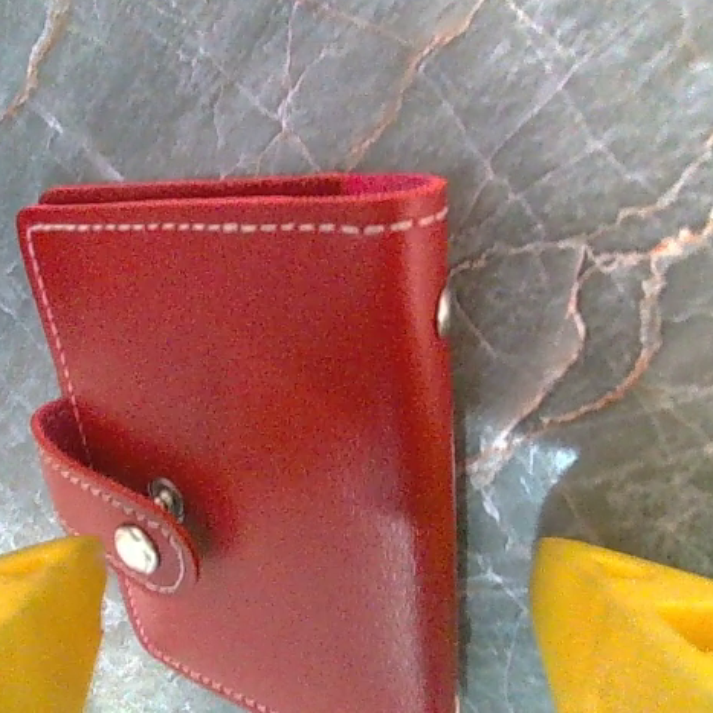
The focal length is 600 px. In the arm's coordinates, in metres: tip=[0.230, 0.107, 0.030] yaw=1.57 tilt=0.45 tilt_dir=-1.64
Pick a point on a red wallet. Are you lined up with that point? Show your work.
Red wallet: at (252, 423)
Going straight down, the gripper lands at: (325, 559)
Offset right in the image ≈ -0.012 m
Offset up in the image ≈ 0.022 m
Image right, in the arm's axes = (cos(yaw), sin(yaw)) = (cos(1.57), sin(1.57)) = (0.001, 1.000)
Image up, in the arm's axes = (-sin(yaw), cos(yaw)) = (-1.000, 0.001)
Move = offset right × image right + offset up × image up = -0.012 × (0.001, 1.000) + 0.022 × (-1.000, 0.001) = (-0.022, -0.012) m
Goal = tip + move = (0.230, 0.107) + (-0.022, -0.012) = (0.208, 0.095) m
Length of the move = √((-0.022)² + (-0.012)²) = 0.025 m
Lined up (within 0.02 m)? 0.025 ≥ 0.02, so no
